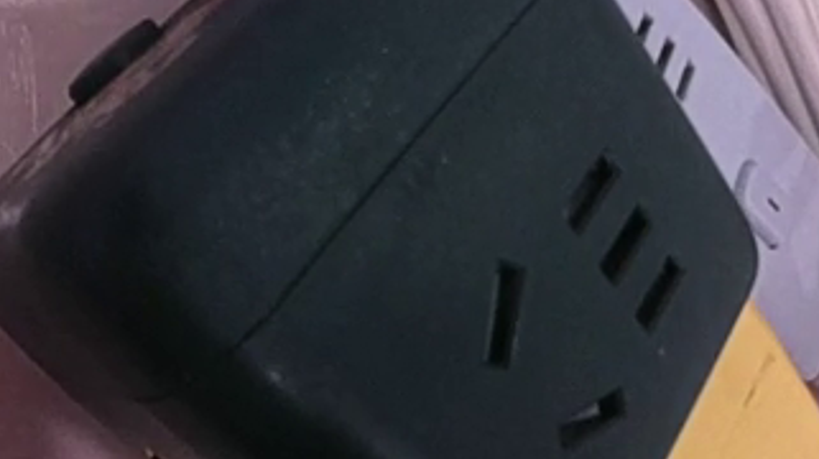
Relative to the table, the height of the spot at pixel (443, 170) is 7 cm.
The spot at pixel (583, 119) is 7 cm above the table.
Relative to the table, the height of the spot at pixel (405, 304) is 7 cm.
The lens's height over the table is 12 cm.
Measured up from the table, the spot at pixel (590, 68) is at 7 cm.
